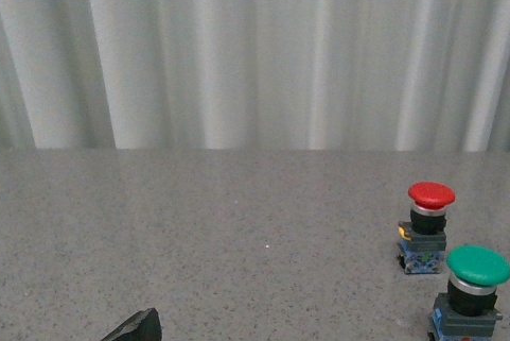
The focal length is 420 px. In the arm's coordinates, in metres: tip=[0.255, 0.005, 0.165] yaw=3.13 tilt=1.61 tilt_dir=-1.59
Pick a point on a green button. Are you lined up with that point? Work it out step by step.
Green button: pixel (474, 265)
Going straight down, the gripper lands: below the picture
Gap right in the picture ≈ 0.103 m
Gap up in the picture ≈ 0.132 m
Picture right, in the arm's axes = (cos(yaw), sin(yaw)) = (cos(3.13), sin(3.13)) = (-1.000, 0.012)
Picture up, in the arm's axes = (-sin(yaw), cos(yaw)) = (-0.012, -1.000)
Move = gap right · picture right + gap up · picture up = 0.103 · (-1.000, 0.012) + 0.132 · (-0.012, -1.000) = (-0.105, -0.131) m
Goal = tip + move = (0.255, 0.005) + (-0.105, -0.131) = (0.150, -0.126) m
Length of the move = √((-0.105)² + (-0.131)²) = 0.168 m
Lined up (within 0.02 m)? 0.168 ≥ 0.02, so no
